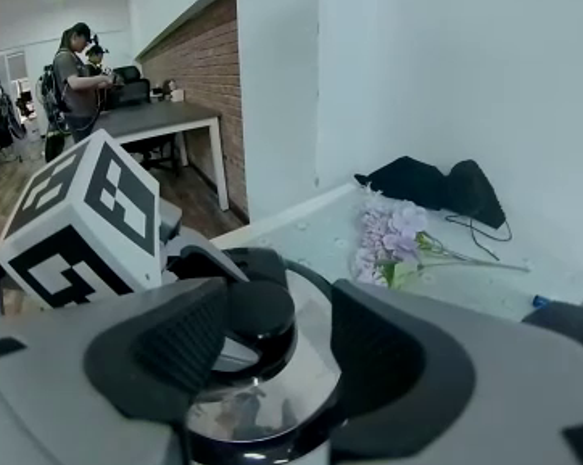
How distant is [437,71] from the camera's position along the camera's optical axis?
0.405 metres

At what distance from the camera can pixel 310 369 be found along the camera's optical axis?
0.850 ft

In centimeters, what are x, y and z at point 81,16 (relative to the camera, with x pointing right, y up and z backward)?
(-362.7, 332.7, -219.3)

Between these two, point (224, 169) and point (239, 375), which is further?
point (224, 169)

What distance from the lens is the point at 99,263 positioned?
90 millimetres

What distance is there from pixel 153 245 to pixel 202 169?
2.228 m

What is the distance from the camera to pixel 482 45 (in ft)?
1.013

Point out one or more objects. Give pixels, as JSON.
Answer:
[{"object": "lid", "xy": [281, 396]}]

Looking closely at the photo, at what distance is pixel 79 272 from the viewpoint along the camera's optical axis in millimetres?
90

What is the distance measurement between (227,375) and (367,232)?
257mm

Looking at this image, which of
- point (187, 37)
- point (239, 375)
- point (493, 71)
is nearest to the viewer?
point (239, 375)

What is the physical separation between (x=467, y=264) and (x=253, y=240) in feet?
1.165

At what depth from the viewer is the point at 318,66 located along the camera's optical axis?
43.8cm

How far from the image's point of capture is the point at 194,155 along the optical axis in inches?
85.41

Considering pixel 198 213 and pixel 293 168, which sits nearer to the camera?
pixel 293 168

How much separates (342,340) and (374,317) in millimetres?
30

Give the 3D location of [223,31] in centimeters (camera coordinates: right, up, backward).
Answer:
(-37.3, 105.3, -97.8)

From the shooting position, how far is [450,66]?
37.9 centimetres
